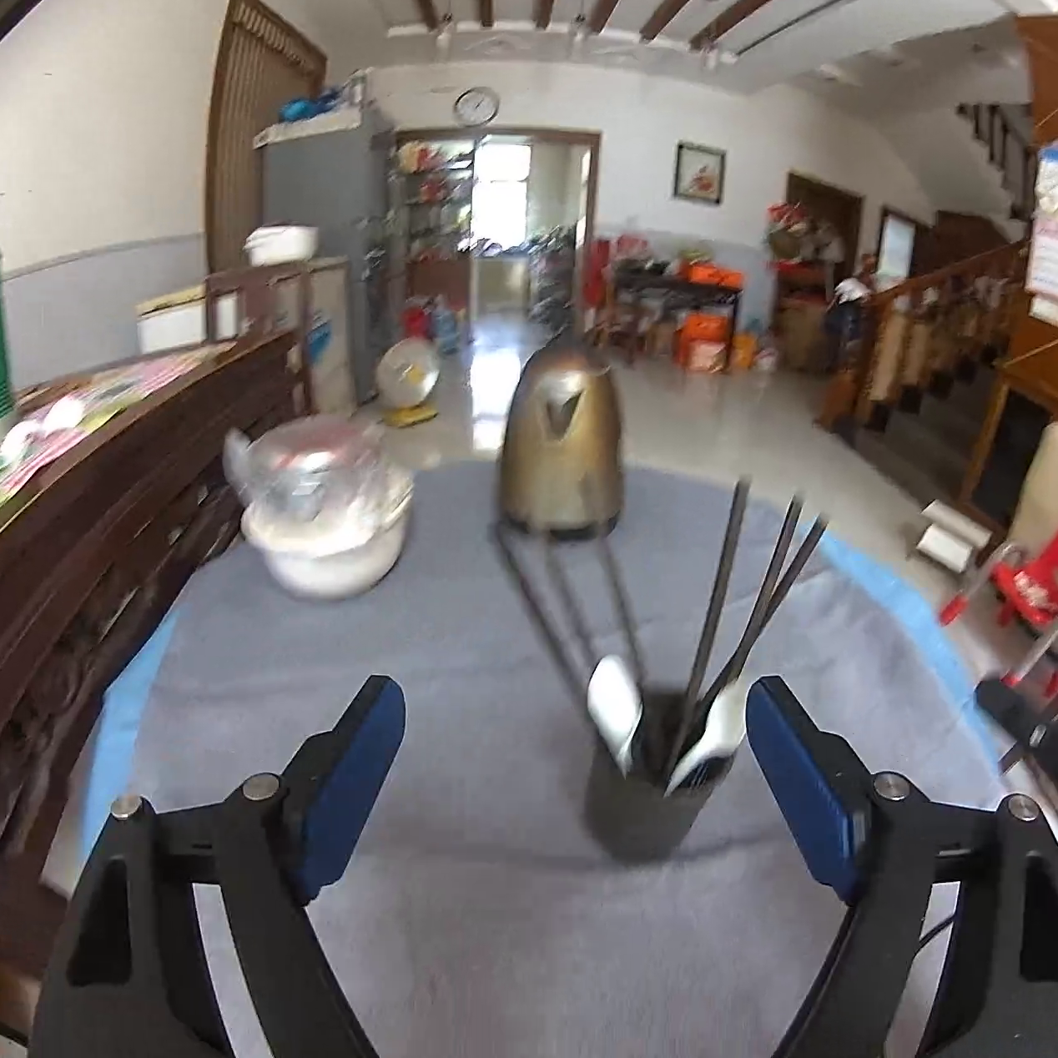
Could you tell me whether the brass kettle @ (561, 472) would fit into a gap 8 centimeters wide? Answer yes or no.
No.

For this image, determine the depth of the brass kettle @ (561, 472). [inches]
Approx. 19.8 inches.

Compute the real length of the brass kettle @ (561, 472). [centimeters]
Approx. 20.3 centimeters.

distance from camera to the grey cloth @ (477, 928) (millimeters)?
Approx. 221 millimeters.

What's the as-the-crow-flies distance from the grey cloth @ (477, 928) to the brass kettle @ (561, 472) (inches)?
Approx. 15.7 inches.

